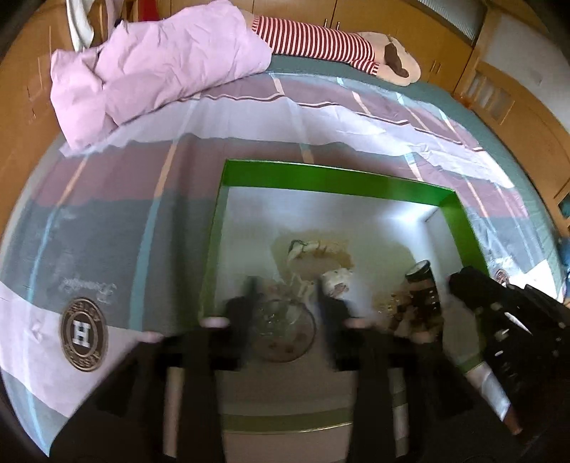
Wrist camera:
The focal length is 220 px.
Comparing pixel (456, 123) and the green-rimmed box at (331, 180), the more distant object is pixel (456, 123).
